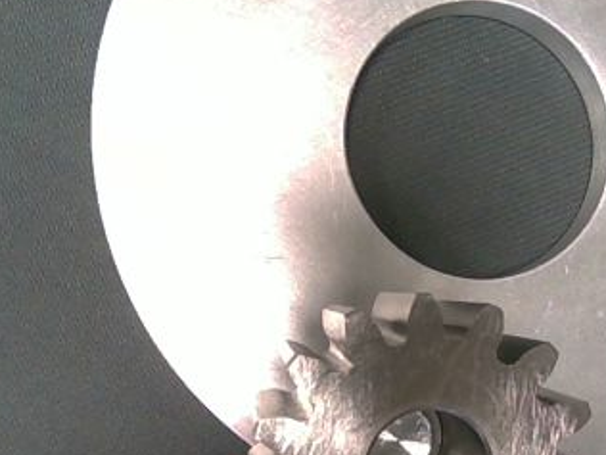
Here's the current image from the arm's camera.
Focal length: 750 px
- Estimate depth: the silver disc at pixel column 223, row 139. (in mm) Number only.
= 130
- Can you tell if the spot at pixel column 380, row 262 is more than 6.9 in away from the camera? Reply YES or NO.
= NO
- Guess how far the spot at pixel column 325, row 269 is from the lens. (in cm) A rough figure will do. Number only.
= 13
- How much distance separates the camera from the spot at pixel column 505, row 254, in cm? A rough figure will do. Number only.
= 14
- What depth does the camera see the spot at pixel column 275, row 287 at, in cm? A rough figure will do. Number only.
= 13
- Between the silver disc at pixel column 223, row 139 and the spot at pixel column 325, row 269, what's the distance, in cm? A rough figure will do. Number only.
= 3
